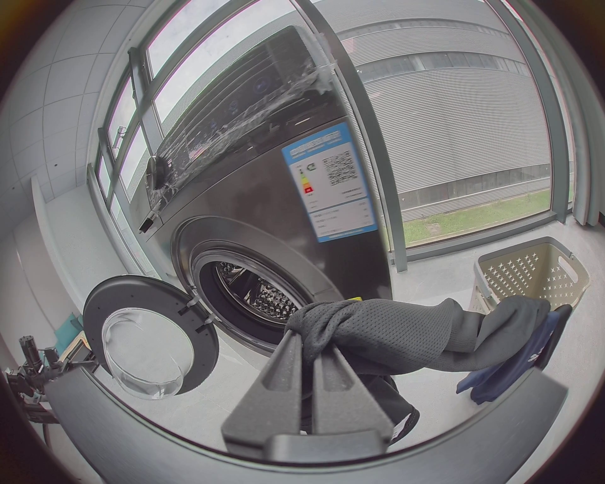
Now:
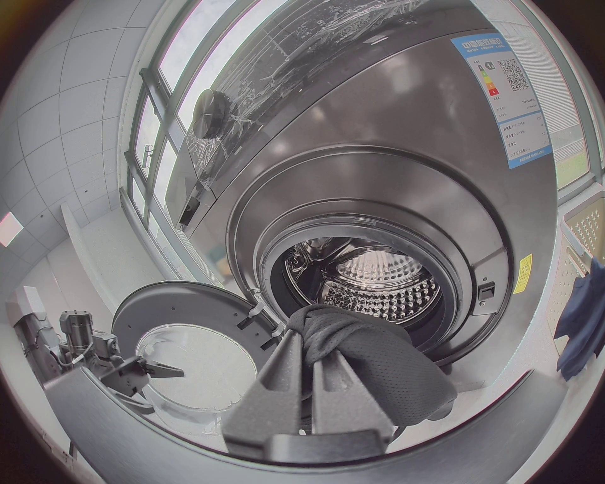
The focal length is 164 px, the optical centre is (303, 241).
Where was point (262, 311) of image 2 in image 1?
[197, 303]
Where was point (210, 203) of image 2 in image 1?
[159, 225]
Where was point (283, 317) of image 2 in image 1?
[212, 308]
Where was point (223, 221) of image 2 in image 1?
[169, 238]
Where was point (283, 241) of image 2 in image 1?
[203, 258]
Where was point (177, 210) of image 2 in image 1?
[137, 221]
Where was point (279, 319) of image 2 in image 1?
[210, 310]
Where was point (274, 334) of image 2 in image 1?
[207, 321]
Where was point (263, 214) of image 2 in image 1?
[191, 240]
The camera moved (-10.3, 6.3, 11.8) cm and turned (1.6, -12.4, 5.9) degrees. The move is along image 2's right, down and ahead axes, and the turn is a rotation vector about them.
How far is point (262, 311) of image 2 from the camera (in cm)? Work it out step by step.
Same point in image 1: (197, 303)
Lens distortion: too large to triangulate
Estimated depth ≈ 36.0 cm
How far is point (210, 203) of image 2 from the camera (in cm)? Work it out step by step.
Same point in image 1: (159, 225)
Lens distortion: too large to triangulate
Estimated depth ≈ 23.8 cm
